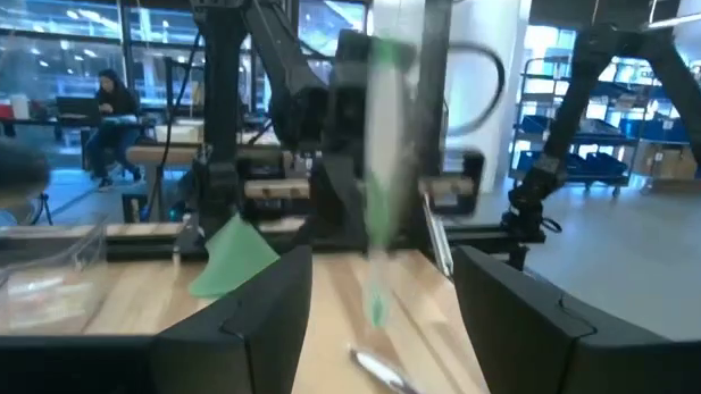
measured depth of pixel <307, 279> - 9.4cm
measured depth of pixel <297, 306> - 8.4cm
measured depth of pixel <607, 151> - 491.4cm
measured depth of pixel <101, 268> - 47.0cm
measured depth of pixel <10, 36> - 357.6cm
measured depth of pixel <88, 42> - 369.1cm
